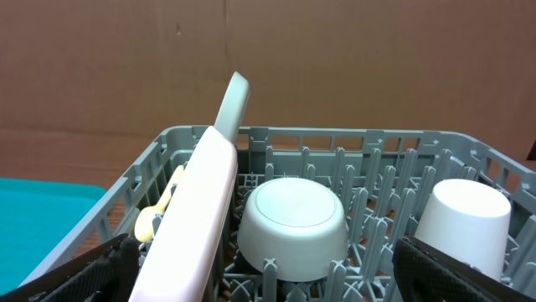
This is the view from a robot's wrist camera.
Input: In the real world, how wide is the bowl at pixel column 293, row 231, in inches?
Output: 4.1 inches
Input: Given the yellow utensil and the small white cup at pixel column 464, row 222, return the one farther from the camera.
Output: The yellow utensil
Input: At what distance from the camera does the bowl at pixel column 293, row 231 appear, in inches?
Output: 9.4 inches
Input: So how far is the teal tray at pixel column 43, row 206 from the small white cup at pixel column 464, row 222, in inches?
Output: 20.9 inches
